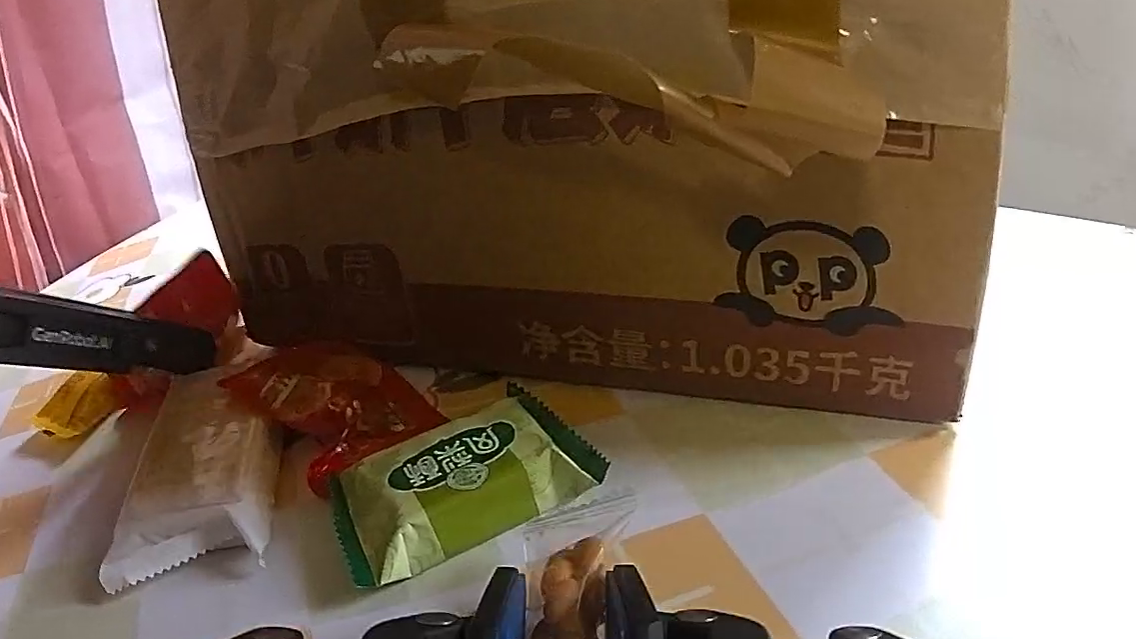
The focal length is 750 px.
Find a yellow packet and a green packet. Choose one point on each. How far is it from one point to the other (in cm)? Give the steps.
Yellow packet: pixel (85, 397), depth ≈ 28.2 cm
Green packet: pixel (424, 501), depth ≈ 19.7 cm
Difference across the image ≈ 17.5 cm
Depth difference = 28.2 - 19.7 = 8.5 cm
Total distance = √(difference across the image² + depth difference²) = √(17.5² + 8.5²) = 19.5 cm
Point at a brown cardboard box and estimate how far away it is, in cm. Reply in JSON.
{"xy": [546, 45], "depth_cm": 18.9}
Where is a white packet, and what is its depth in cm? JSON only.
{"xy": [202, 488], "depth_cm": 20.6}
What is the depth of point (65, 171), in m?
0.505
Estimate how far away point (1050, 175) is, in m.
1.184
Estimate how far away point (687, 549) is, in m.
0.192
